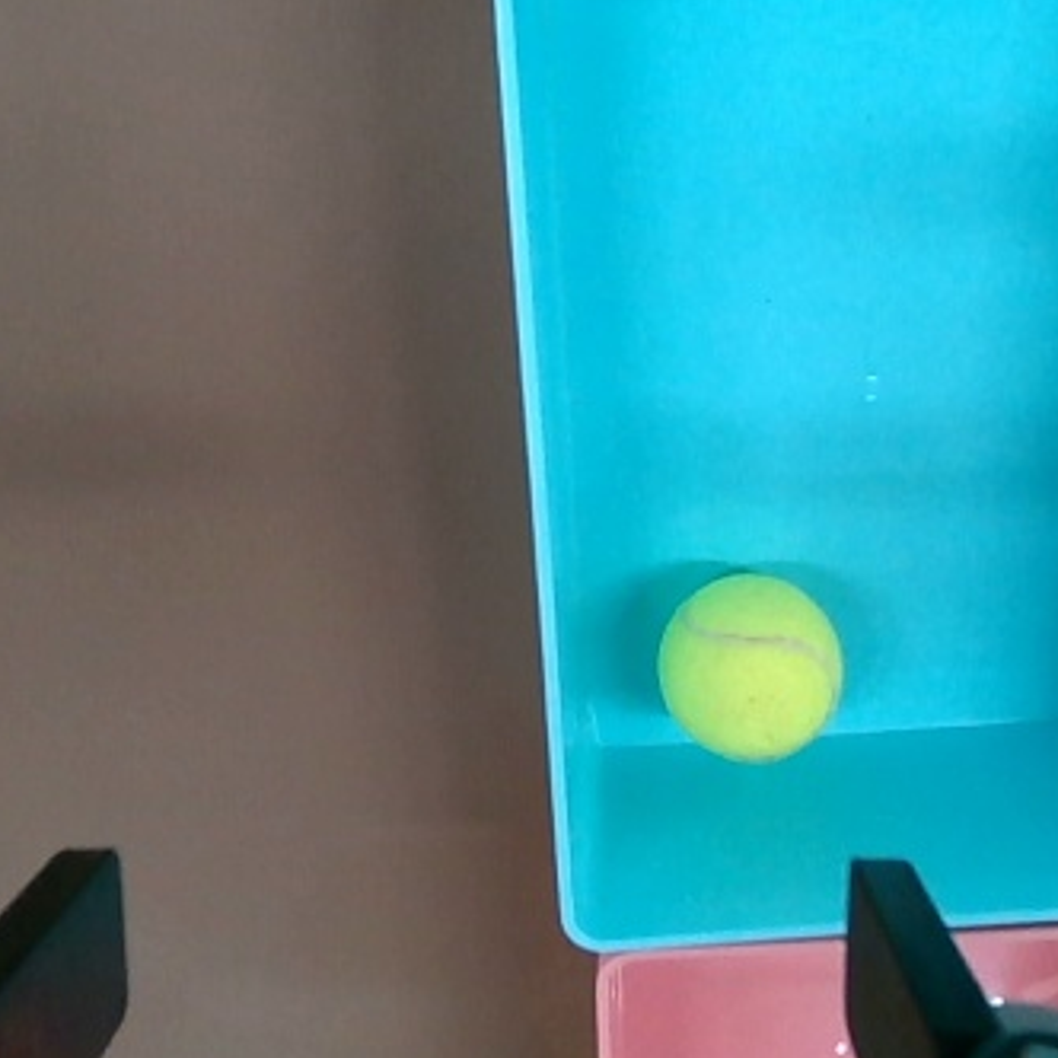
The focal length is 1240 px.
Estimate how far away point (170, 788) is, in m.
0.50
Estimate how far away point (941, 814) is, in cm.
45.3
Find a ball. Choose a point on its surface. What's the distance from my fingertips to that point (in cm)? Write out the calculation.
Where the fingertips would meet: at (497, 887), depth: about 16.4 cm
Ball: at (753, 667), depth: about 41.7 cm
Ahead = object depth - fingertip depth = 41.7 - 16.4 = 25.3 cm
Right of the fingertips: about 7.0 cm
Down from the fingertips: about 1.8 cm
Straight-line distance = sqrt(ahead^2 + right^2 + down^2) = sqrt(25.3^2 + 7.0^2 + 1.8^2) = 26.3 cm
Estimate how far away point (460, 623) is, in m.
0.47
